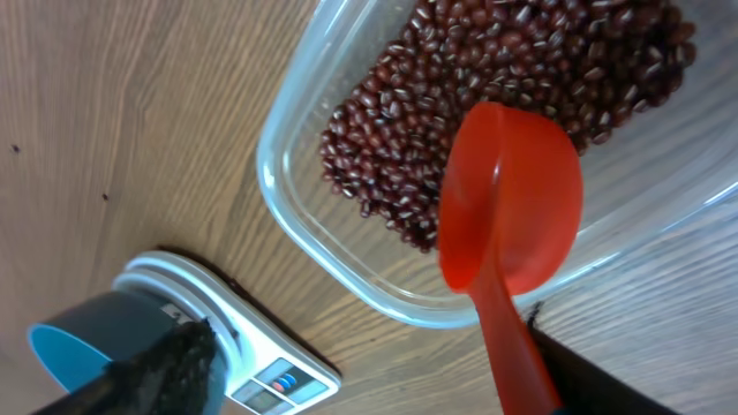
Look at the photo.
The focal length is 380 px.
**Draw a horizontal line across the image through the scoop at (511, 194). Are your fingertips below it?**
Yes.

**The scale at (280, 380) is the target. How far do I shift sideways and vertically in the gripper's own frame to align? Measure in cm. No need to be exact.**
Shift 8 cm left and 23 cm down.

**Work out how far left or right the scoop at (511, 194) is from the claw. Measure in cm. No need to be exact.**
My estimate is 4 cm right.

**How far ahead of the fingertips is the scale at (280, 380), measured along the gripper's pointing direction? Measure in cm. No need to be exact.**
18 cm in the pointing direction.

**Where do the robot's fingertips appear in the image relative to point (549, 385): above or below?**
In the image, the robot's fingertips are above point (549, 385).

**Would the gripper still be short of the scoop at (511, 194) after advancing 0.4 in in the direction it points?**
Yes

